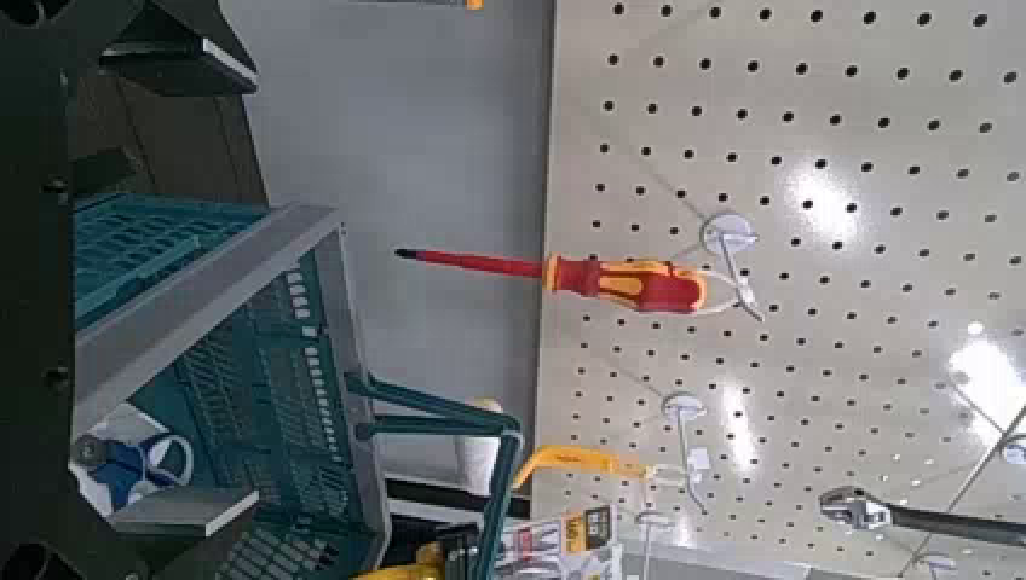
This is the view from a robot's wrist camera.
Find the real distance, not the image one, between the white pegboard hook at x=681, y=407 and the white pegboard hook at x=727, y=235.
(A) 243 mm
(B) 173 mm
(B) 173 mm

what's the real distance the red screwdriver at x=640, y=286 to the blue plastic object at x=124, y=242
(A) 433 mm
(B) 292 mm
(B) 292 mm

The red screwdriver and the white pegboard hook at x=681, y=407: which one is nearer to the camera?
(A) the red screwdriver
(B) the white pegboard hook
(A) the red screwdriver

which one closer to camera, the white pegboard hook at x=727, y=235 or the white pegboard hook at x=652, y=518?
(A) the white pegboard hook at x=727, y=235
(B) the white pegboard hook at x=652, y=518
(A) the white pegboard hook at x=727, y=235

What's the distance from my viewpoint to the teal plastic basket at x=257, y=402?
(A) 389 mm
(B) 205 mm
(A) 389 mm

